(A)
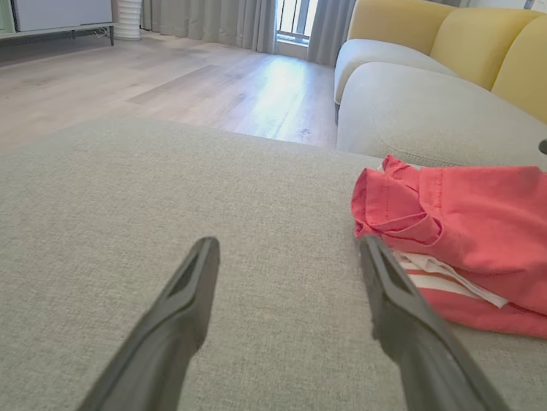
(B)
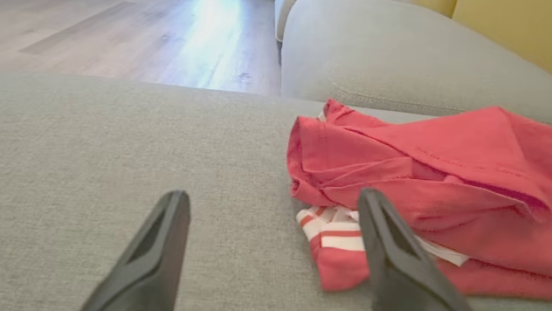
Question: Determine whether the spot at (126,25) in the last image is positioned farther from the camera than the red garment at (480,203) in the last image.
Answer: yes

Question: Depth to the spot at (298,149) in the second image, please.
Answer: 0.28 m

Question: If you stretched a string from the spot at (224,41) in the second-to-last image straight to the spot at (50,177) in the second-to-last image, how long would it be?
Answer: 3.67 m

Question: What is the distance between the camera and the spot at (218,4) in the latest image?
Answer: 2.94 m

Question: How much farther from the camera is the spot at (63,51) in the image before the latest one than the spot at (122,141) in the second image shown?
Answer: 1.99 m

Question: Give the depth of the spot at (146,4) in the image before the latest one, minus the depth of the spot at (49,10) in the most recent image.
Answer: 1.39 m

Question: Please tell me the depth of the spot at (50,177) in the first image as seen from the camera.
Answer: 0.31 m

